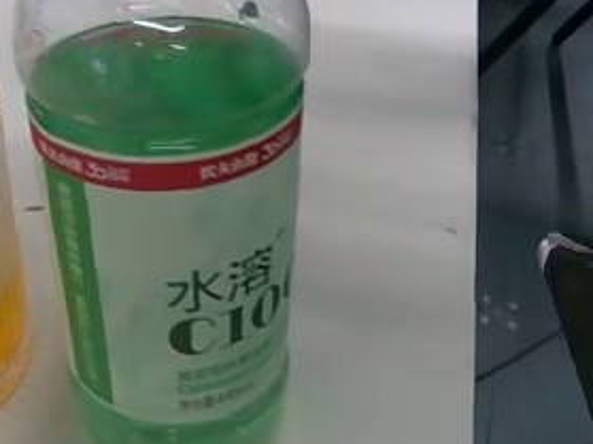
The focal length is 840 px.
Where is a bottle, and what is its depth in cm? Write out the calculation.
Pixel: (164, 9)
Endpoints: (26, 91), (302, 91)
Apparent span = 302 - 26 = 276 px
Real span ≈ 5.9 cm
Distance from the camera = focal length × real span / apparent span = 840 × 5.9 / 276 = 18.0 cm
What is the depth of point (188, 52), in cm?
16.6
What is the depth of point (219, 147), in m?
0.172
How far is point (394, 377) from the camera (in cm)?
26.5
